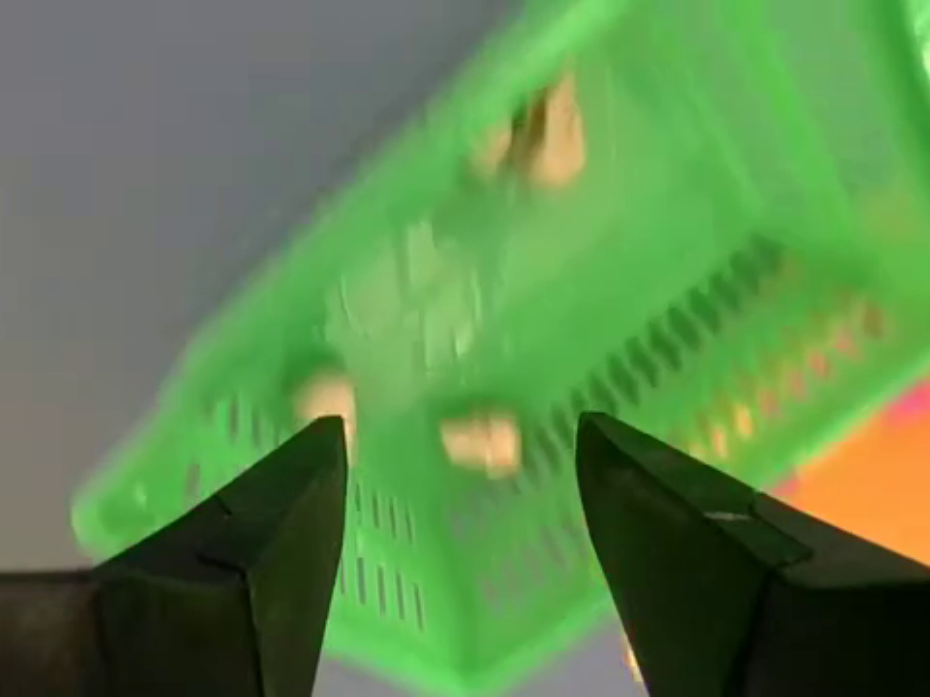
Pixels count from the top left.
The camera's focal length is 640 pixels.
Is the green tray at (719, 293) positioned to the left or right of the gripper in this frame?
Right.

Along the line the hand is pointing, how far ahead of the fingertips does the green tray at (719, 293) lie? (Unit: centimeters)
6.5 centimeters.

